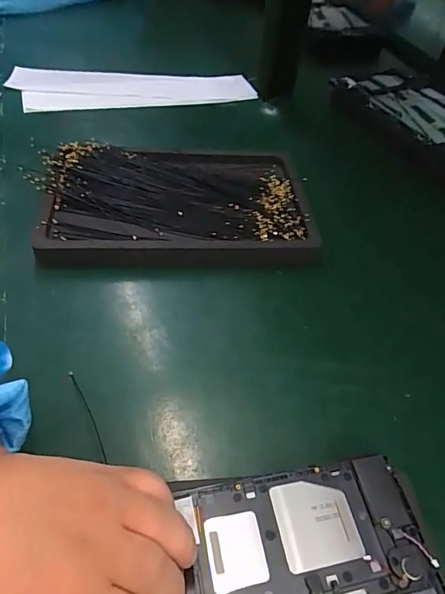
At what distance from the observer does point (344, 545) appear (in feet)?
0.721

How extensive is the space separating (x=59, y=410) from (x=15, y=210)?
0.703 ft

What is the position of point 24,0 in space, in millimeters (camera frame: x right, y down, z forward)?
(-333, -497, 705)

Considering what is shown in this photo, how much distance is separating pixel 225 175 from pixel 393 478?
315 millimetres

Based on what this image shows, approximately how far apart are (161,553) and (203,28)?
1056mm

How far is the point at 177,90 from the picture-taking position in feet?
1.888

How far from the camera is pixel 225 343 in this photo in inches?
12.70

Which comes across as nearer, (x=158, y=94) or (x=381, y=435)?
(x=381, y=435)

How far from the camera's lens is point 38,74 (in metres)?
0.593

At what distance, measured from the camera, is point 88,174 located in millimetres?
414

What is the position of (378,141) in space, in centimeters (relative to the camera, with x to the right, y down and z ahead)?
(19.1, -19.0, 51.6)

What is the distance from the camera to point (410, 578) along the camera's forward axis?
0.689 feet

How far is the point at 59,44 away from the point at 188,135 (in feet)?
1.618

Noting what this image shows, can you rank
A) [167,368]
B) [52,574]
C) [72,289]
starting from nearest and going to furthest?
[52,574] < [167,368] < [72,289]

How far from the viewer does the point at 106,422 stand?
280 mm

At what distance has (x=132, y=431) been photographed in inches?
10.96

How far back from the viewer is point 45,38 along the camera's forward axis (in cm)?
80.2

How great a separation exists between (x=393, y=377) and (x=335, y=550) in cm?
13.9

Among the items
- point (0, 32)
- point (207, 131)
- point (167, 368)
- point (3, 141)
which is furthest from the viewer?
point (0, 32)

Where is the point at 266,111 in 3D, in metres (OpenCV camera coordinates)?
(0.059, -0.248, 0.562)

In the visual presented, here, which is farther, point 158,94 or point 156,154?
point 158,94

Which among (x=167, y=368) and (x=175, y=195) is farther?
(x=175, y=195)

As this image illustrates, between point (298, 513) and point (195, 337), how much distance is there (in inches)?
5.62
